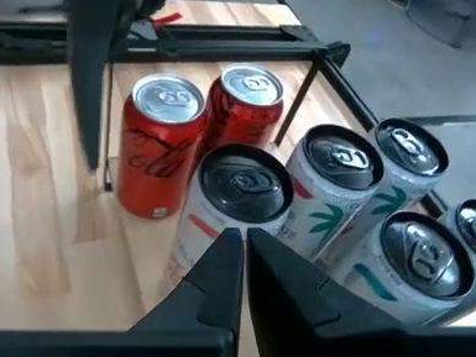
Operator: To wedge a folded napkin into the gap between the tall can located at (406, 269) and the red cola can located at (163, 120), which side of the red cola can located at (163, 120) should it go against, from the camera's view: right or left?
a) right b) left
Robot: a) right
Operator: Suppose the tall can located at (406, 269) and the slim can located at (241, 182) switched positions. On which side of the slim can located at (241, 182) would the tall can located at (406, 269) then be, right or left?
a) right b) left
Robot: b) left
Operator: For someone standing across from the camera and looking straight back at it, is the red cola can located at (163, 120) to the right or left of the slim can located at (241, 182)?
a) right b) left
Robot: a) right
